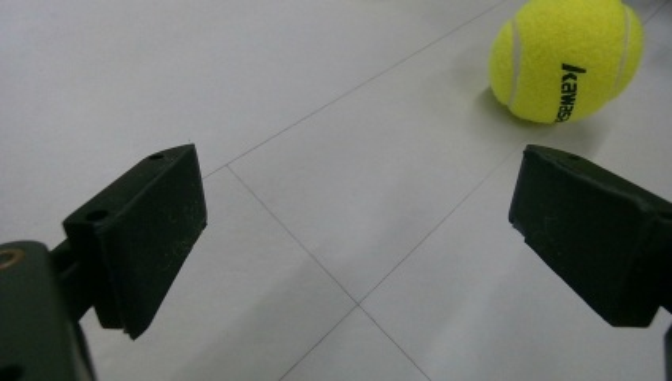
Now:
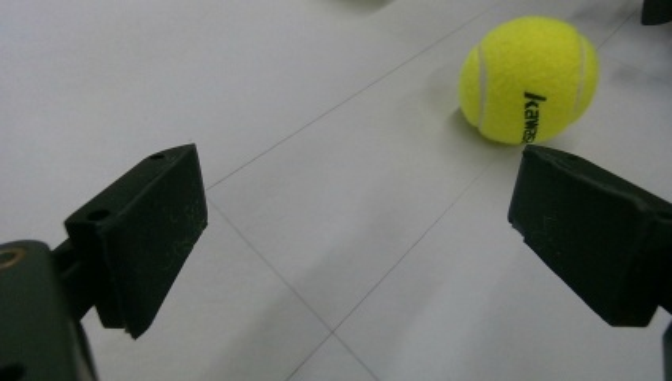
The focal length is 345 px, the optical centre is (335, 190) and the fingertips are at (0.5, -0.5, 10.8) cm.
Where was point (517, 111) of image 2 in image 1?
[553, 85]
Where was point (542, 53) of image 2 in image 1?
[583, 21]
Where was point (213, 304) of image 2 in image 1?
[236, 272]
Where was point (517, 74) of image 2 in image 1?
[554, 44]
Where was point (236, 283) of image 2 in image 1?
[260, 253]
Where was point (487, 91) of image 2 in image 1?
[521, 64]
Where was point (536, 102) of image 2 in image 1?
[574, 74]
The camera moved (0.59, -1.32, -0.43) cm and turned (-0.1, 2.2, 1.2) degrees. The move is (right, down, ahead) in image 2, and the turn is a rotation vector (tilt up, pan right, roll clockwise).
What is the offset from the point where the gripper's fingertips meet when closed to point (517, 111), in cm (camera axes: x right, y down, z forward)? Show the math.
Match in image 1: (553, 85)
Lens distortion: small
Corrected for the turn = (553, 85) rotated by (0.1, -2.2, -1.2) degrees = (533, 82)
Parallax in y = 82 - 111 = -29 px
Pixels from centre = 82 - 190 = -108 px
Depth = (focal length * move down - pixels from centre * move ahead) / parallax = (345 * (-1.32) - (-108) * (-0.43)) / (-29) = (-455.4 - 46.44) / (-29) = -501.84 / (-29) = 17.3 cm
Right of the camera = (x - centre x) * depth / focal length = (517 - 335) * 17.3 / 345 = 9.1 cm
Down from the camera = (y - centre y) * depth / focal length = (111 - 190) * 17.3 / 345 = -4.0 cm
From the fingertips = (right, down, depth) - fingertips = (9.1, -4.0, 17.3) - (0.5, -0.5, 10.8) = (8.6, -3.5, 6.5) cm
Between the fingers? no
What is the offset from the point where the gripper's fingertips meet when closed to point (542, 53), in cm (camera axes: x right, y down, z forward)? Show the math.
Match in image 1: (583, 21)
Lens distortion: small
Corrected for the turn = (583, 21) rotated by (0.1, -2.2, -1.2) degrees = (560, 20)
Parallax in y = 20 - 53 = -33 px
Pixels from centre = 20 - 190 = -170 px
Depth = (focal length * move down - pixels from centre * move ahead) / parallax = (345 * (-1.32) - (-170) * (-0.43)) / (-33) = (-455.4 - 73.1) / (-33) = -528.5 / (-33) = 16.0 cm
Right of the camera = (x - centre x) * depth / focal length = (542 - 335) * 16.0 / 345 = 9.6 cm
Down from the camera = (y - centre y) * depth / focal length = (53 - 190) * 16.0 / 345 = -6.4 cm
From the fingertips = (right, down, depth) - fingertips = (9.6, -6.4, 16.0) - (0.5, -0.5, 10.8) = (9.1, -5.9, 5.2) cm
Between the fingers? no
